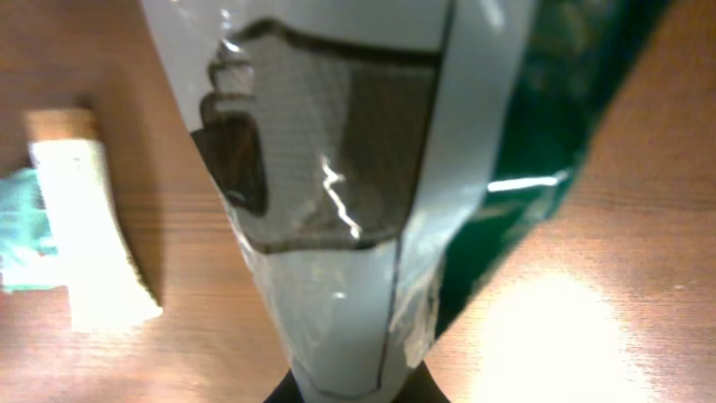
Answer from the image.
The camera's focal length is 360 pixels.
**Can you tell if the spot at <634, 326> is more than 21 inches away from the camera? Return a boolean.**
false

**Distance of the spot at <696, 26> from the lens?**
About 10.5 inches.

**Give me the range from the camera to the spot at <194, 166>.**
Estimated at 13.6 inches.

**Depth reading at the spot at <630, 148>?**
Somewhere near 11.3 inches.

